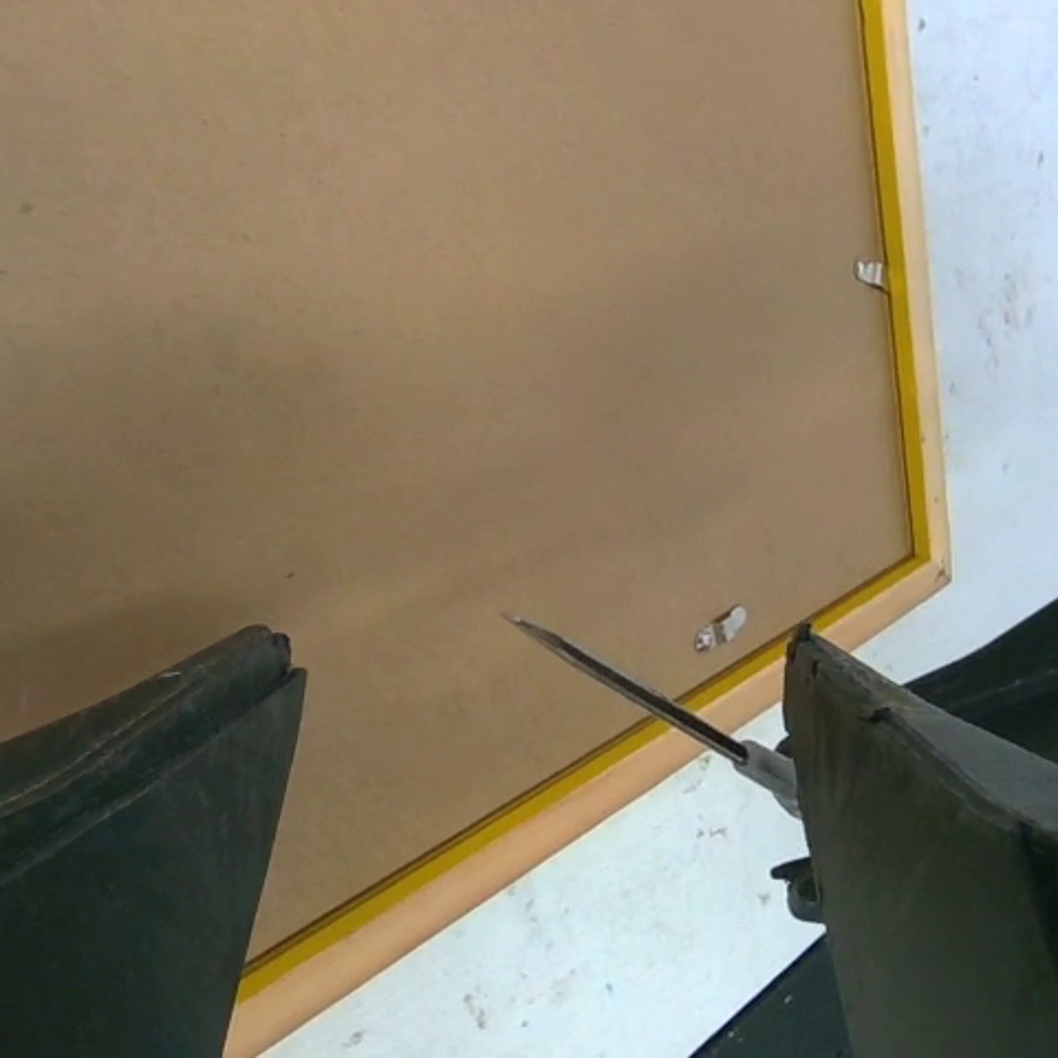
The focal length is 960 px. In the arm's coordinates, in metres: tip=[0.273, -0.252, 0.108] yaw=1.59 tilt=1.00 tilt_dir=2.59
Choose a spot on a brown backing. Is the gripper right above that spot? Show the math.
Brown backing: pixel (199, 318)
Going straight down, the gripper lands at: (295, 583)
Error right in the image ≈ -0.021 m
Error up in the image ≈ 0.057 m
Image right, in the arm's axes = (cos(yaw), sin(yaw)) = (cos(1.59), sin(1.59)) = (-0.019, 1.000)
Image up, in the arm's axes = (-sin(yaw), cos(yaw)) = (-1.000, -0.019)
Move = error right * image right + error up * image up = -0.021 * (-0.019, 1.000) + 0.057 * (-1.000, -0.019) = (-0.057, -0.022) m
Goal = tip + move = (0.273, -0.252) + (-0.057, -0.022) = (0.216, -0.274) m
Distance to move = sqrt((-0.057)^2 + (-0.022)^2) = 0.061 m
Lined up (within 0.02 m)? 0.061 >= 0.02, so no
